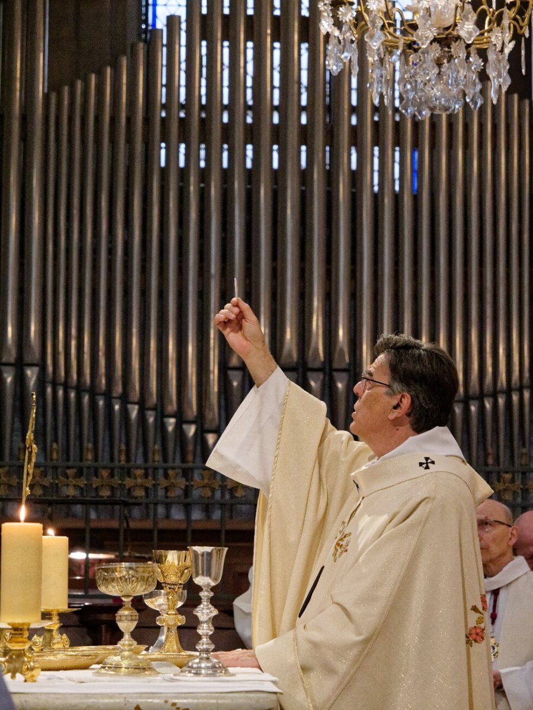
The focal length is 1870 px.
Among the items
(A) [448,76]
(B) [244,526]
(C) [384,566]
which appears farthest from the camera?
(B) [244,526]

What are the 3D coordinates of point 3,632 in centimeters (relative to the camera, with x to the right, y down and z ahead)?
(-54, 57, 382)

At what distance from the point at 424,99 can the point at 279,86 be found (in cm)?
381

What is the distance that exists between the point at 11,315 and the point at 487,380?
268 centimetres

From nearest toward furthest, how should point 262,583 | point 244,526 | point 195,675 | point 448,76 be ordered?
point 195,675 < point 262,583 < point 448,76 < point 244,526

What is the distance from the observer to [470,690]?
14.0 ft

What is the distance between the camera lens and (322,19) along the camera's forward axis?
7056 mm

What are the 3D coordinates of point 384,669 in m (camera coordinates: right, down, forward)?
(0.26, 0.70, 4.14)

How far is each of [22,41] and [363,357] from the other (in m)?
2.78

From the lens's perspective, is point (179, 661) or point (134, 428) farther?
point (134, 428)

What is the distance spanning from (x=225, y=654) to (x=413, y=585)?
0.46m

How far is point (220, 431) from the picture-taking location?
10.3 meters

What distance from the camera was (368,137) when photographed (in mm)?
10794

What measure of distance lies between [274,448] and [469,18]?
2.33 metres

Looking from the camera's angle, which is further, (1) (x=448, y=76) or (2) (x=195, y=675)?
(1) (x=448, y=76)

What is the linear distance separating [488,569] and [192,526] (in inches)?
145

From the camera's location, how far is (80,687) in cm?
322

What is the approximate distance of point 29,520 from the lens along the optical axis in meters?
10.0

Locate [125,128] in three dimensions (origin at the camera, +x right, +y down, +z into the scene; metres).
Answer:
(-0.81, -1.32, 10.82)

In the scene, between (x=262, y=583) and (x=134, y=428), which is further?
(x=134, y=428)

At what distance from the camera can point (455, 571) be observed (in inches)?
166

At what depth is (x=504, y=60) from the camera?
7.06 m

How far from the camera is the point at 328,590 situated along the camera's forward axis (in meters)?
4.57
